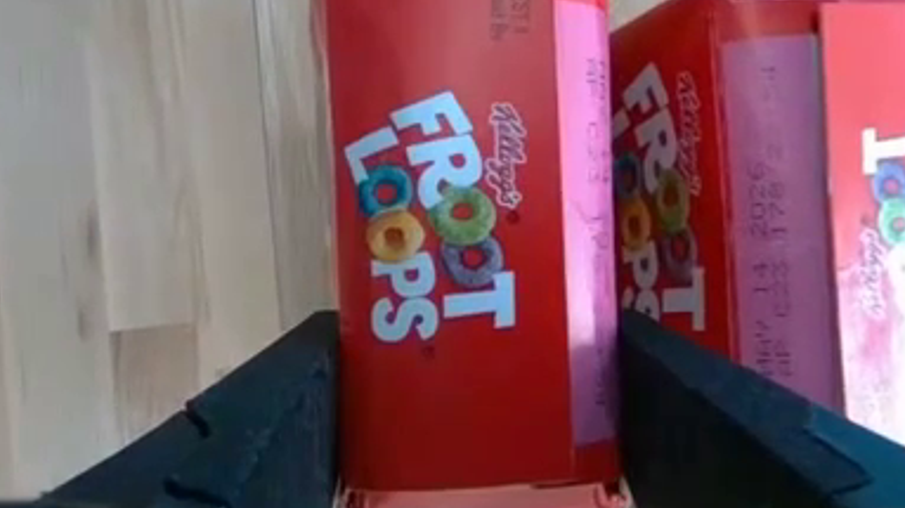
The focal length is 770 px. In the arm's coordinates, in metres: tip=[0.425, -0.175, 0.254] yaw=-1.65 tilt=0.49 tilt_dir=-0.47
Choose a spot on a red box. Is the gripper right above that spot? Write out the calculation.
Red box: pixel (469, 232)
Spot straight below the gripper: (485, 338)
Error right in the image ≈ -0.007 m
Error up in the image ≈ 0.013 m
Image right, in the arm's axes = (cos(yaw), sin(yaw)) = (cos(-1.65), sin(-1.65)) = (-0.079, -0.997)
Image up, in the arm's axes = (-sin(yaw), cos(yaw)) = (0.997, -0.079)
Move = error right × image right + error up × image up = -0.007 × (-0.079, -0.997) + 0.013 × (0.997, -0.079) = (0.014, 0.006) m
Goal = tip + move = (0.425, -0.175) + (0.014, 0.006) = (0.439, -0.169) m
Distance to move = √(0.014² + 0.006²) = 0.015 m
Lined up (within 0.02 m)? 0.015 < 0.02, so yes
